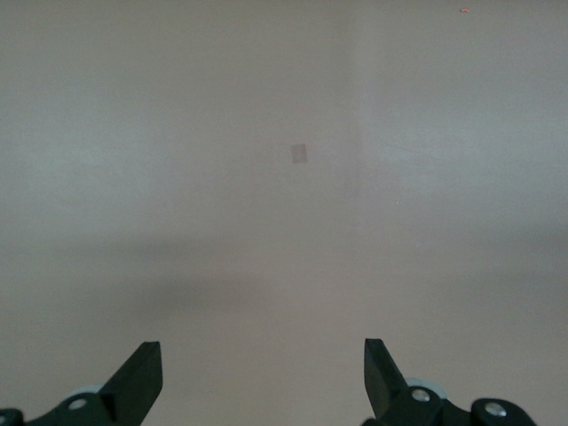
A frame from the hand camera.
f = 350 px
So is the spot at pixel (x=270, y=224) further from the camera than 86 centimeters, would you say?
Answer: Nope.
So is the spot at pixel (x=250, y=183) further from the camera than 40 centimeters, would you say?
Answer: Yep.
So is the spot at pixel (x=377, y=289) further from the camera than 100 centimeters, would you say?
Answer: Nope.
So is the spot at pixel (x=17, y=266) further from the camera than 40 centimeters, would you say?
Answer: Yep.
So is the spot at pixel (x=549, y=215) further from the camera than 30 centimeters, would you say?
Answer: Yep.
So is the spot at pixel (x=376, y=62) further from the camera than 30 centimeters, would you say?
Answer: Yep.
